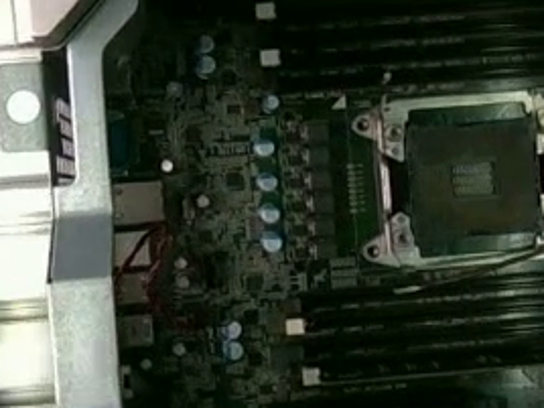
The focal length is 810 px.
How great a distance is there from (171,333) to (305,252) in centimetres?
6.8

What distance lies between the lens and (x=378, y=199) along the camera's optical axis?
0.359 m

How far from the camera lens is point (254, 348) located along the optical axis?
35.4 centimetres

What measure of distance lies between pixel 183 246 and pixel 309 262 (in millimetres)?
56

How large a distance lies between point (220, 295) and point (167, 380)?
0.044 m

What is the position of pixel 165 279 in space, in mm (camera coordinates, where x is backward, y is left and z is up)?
(-345, 46, -32)

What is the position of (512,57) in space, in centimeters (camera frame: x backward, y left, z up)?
(-36.5, -10.6, 6.5)

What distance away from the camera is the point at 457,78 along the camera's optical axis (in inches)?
14.27

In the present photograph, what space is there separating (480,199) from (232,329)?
4.85 inches

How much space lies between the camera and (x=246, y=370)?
354mm

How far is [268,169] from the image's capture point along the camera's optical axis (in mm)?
354

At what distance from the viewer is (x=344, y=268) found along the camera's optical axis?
1.176 ft

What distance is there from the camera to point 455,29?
36.3 cm

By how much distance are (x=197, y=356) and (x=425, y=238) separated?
0.112 meters

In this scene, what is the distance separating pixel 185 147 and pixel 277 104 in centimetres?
4.4

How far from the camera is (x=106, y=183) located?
215mm

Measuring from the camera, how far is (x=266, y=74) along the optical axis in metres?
0.348

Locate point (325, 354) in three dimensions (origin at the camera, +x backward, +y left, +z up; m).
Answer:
(-0.351, -0.023, -0.065)
